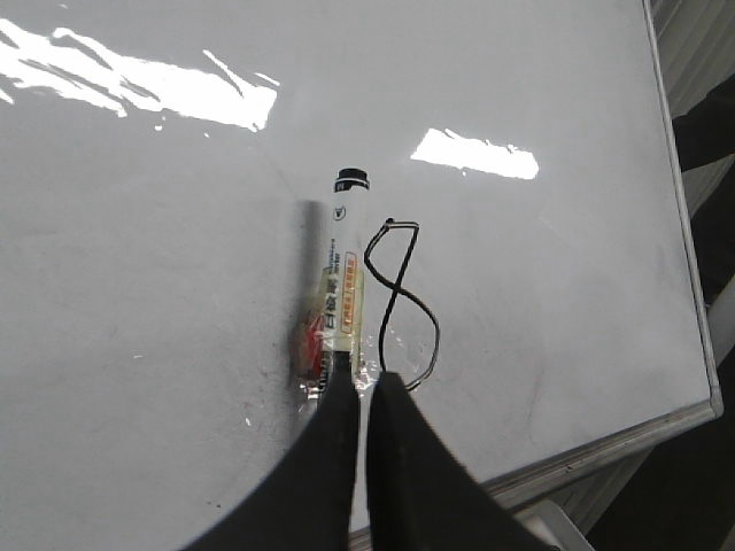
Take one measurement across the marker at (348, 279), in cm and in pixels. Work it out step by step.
Actual span ≈ 1.5 cm
Edges: (325, 278), (362, 280)
Span in the image = √((362 − 325)² + (280 − 278)²) = 37 px
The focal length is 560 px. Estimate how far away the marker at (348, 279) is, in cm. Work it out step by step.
Depth = focal length × actual span / span in the image = 560 × 1.5 / 37 = 22.7 cm
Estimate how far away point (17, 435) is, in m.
0.173
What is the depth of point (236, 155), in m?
0.238
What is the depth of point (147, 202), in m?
0.210
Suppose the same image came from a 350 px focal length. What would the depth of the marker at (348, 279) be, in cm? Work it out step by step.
Depth = focal length × actual span / span in the image = 350 × 1.5 / 37 = 14.2 cm
